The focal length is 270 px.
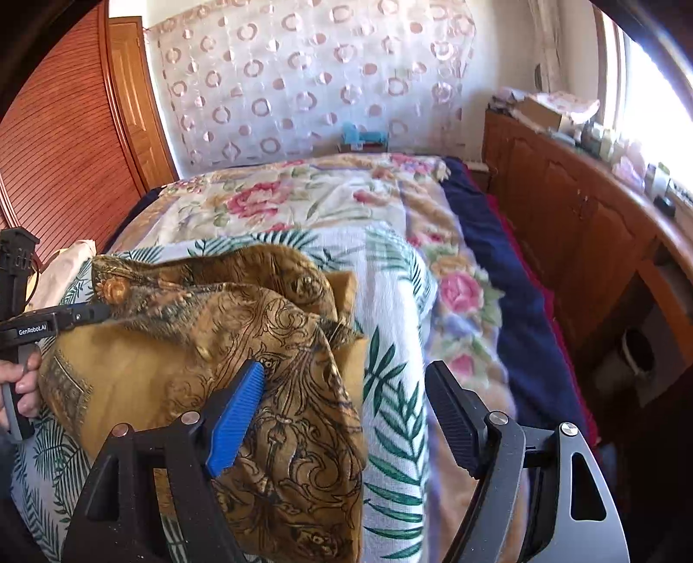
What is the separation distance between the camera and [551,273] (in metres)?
1.035

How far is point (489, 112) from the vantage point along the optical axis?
1323 mm

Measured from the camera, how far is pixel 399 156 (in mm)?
1078

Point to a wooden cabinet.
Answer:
(585,225)

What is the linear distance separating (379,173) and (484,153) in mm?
1193

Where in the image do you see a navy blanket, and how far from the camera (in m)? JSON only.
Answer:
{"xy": [498, 260], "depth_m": 0.606}

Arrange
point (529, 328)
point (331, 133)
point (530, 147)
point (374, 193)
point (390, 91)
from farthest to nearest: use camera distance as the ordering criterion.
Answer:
point (331, 133), point (390, 91), point (530, 147), point (374, 193), point (529, 328)

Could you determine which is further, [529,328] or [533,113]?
[533,113]

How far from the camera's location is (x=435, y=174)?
3.109 ft

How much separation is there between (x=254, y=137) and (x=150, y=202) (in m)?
0.983

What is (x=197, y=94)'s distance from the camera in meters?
1.313

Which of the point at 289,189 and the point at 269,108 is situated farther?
the point at 269,108

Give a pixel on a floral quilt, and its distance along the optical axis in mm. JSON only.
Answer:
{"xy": [312, 199], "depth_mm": 865}

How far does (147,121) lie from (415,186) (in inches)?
80.37

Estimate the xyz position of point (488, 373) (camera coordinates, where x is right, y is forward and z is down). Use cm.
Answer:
(26.2, 43.2, 14.2)

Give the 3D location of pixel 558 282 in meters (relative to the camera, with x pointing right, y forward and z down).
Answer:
(1.005, 0.978, -0.064)

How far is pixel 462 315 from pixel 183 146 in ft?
7.460

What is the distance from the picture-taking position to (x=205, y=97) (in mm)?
1344

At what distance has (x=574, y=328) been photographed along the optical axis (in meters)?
0.856

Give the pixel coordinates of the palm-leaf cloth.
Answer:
(390, 390)

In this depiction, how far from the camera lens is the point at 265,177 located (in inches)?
41.42

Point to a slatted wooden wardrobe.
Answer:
(65, 143)
